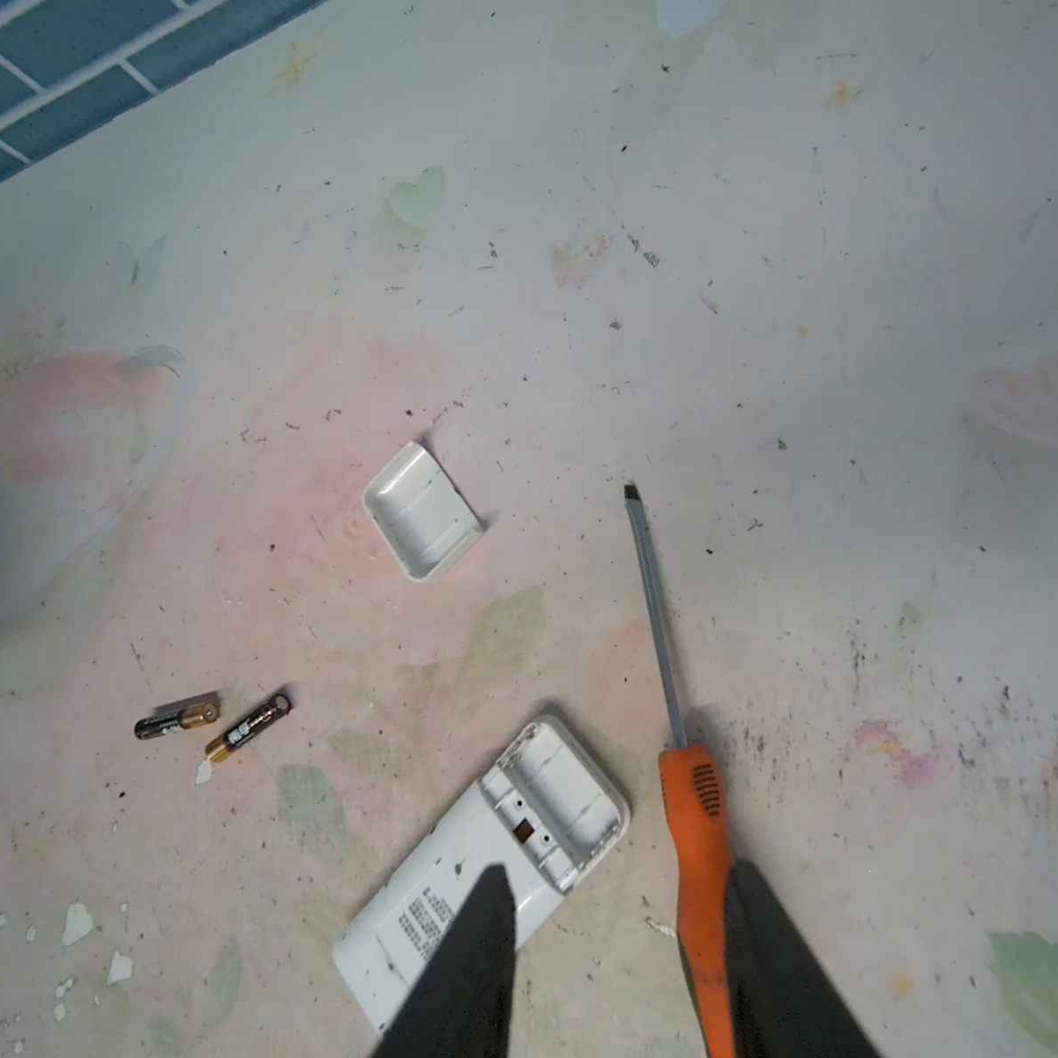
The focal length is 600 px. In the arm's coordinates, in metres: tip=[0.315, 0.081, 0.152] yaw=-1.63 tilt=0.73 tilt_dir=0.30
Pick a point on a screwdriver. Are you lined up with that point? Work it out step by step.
Screwdriver: at (693, 791)
Going straight down, the gripper lands at: (710, 782)
Gap right in the picture ≈ -0.005 m
Gap up in the picture ≈ -0.002 m
Picture right, in the arm's axes = (cos(yaw), sin(yaw)) = (cos(-1.63), sin(-1.63)) = (-0.059, -0.998)
Picture up, in the arm's axes = (-sin(yaw), cos(yaw)) = (0.998, -0.059)
Move = gap right × picture right + gap up × picture up = -0.005 × (-0.059, -0.998) + (-0.002) × (0.998, -0.059) = (-0.002, 0.005) m
New position = tip + move = (0.315, 0.081) + (-0.002, 0.005) = (0.313, 0.086) m
Distance to move = √((-0.002)² + 0.005²) = 0.005 m
Lined up (within 0.02 m)? 0.005 < 0.02, so yes
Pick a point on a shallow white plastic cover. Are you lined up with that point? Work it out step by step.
Shallow white plastic cover: at (422, 516)
Going straight down, the gripper lands at: (710, 782)
Gap right in the picture ≈ -0.129 m
Gap up in the picture ≈ 0.105 m
Picture right, in the arm's axes = (cos(yaw), sin(yaw)) = (cos(-1.63), sin(-1.63)) = (-0.059, -0.998)
Picture up, in the arm's axes = (-sin(yaw), cos(yaw)) = (0.998, -0.059)
Move = gap right × picture right + gap up × picture up = -0.129 × (-0.059, -0.998) + 0.105 × (0.998, -0.059) = (0.112, 0.123) m
New position = tip + move = (0.315, 0.081) + (0.112, 0.123) = (0.427, 0.204) m
Distance to move = √(0.112² + 0.123²) = 0.166 m
Lined up (within 0.02 m)? 0.166 ≥ 0.02, so no
